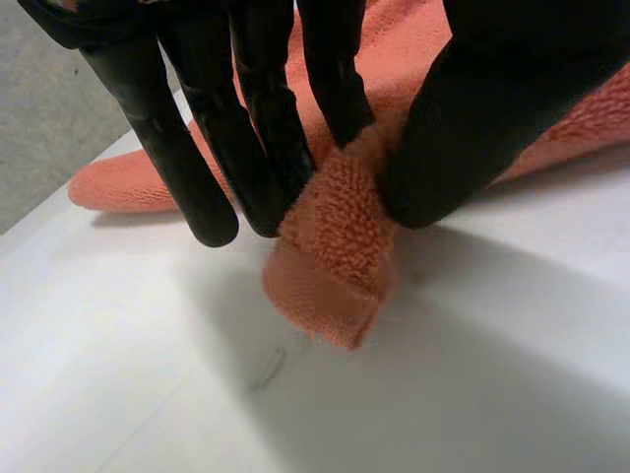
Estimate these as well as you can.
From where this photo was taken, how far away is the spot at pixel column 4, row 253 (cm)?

Approximately 43.1 cm.

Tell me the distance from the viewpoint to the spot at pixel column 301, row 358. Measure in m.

Close to 0.122 m.

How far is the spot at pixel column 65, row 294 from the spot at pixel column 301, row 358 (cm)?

They're about 20.8 cm apart.

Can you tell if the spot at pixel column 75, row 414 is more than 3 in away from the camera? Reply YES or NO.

YES

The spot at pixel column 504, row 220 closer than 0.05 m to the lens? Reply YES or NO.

NO

